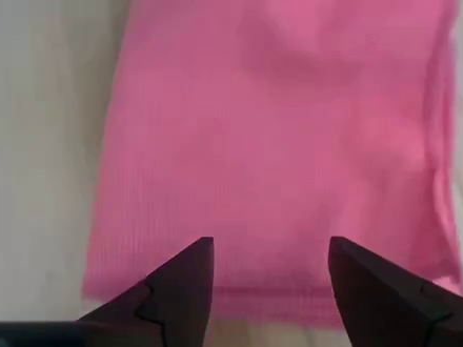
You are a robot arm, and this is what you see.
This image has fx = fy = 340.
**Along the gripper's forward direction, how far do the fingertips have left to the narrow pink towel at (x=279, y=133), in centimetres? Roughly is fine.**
Roughly 6 centimetres.

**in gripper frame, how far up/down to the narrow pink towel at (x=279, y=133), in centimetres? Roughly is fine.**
3 centimetres up.

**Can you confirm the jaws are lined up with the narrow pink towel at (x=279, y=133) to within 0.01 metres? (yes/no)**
No.

